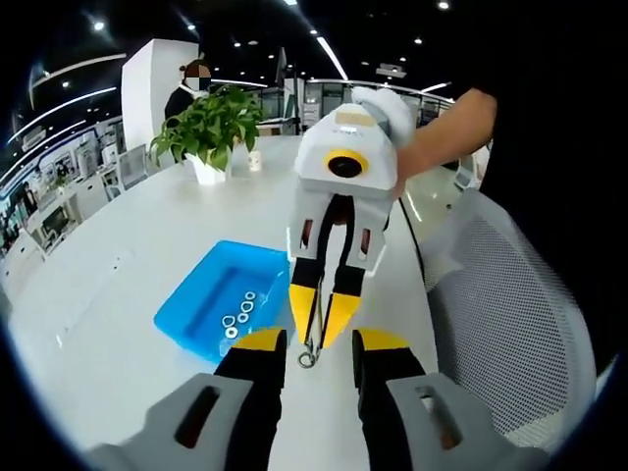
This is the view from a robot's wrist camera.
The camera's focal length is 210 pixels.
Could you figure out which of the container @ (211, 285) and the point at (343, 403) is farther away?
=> The container @ (211, 285)
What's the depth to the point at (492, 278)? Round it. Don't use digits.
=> Twenty centimetres
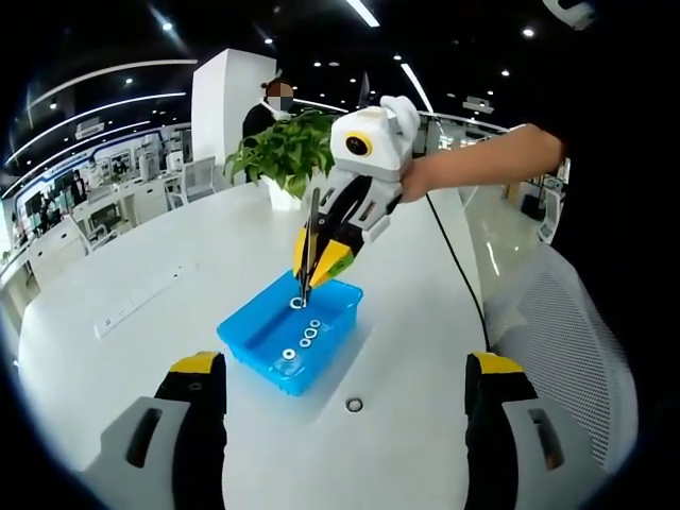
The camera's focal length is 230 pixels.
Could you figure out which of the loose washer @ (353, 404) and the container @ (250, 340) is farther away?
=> The container
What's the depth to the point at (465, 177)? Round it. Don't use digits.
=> Twenty-five centimetres
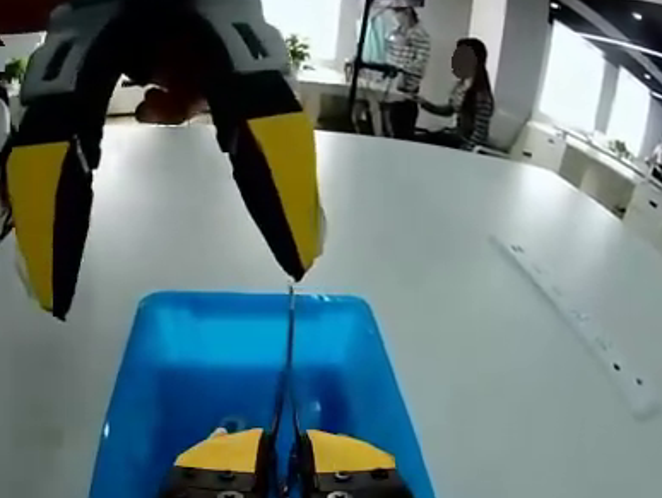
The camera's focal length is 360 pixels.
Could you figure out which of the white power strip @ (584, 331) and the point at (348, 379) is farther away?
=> The white power strip @ (584, 331)
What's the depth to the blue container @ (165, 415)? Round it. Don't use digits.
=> Sixteen centimetres
